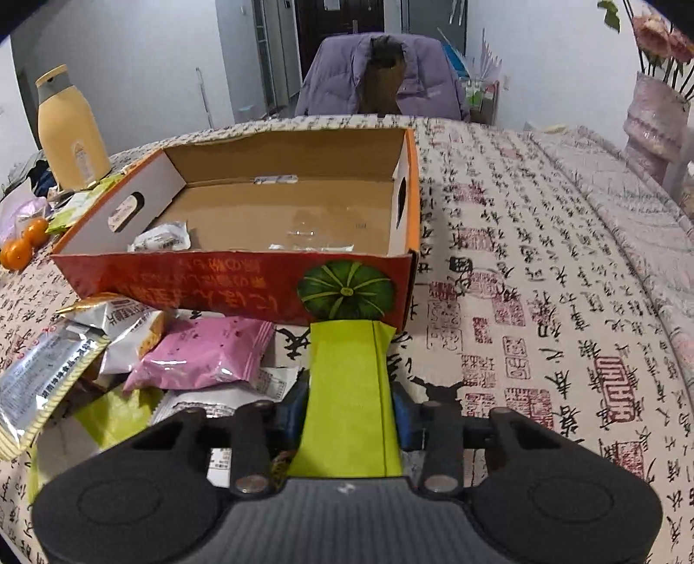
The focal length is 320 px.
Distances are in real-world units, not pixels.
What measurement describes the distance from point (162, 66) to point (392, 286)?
3148 millimetres

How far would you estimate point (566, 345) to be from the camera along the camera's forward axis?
7.96 inches

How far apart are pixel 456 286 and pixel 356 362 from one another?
5.60 inches

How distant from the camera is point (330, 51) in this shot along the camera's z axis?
86.7 cm

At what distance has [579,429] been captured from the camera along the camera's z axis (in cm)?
16.0

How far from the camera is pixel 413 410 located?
0.102 meters

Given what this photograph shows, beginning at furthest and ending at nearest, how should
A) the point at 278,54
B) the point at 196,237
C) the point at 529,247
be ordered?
the point at 278,54
the point at 196,237
the point at 529,247

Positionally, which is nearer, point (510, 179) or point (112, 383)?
point (112, 383)

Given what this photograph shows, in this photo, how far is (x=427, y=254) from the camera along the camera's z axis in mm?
271

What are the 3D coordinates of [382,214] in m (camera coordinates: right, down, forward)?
(0.034, -0.099, 0.312)

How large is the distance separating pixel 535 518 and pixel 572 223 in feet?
1.250

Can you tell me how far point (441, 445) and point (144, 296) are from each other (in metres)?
0.247

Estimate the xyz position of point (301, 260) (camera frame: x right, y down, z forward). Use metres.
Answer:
(-0.025, -0.029, 0.172)

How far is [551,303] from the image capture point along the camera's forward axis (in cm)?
22.9

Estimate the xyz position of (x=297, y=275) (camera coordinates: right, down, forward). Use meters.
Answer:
(-0.029, -0.022, 0.183)

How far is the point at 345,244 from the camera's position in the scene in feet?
0.936

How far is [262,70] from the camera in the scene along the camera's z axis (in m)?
2.615

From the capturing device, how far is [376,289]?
184mm

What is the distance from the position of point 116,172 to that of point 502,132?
809 mm

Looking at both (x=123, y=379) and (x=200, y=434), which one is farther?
(x=123, y=379)

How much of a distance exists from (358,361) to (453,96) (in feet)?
3.762

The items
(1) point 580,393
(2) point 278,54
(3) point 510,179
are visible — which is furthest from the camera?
(2) point 278,54
